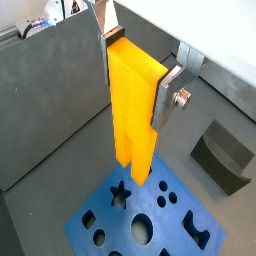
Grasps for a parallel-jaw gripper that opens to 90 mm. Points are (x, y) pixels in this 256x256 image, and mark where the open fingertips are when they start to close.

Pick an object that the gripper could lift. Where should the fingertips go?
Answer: [[230, 164], [238, 201]]

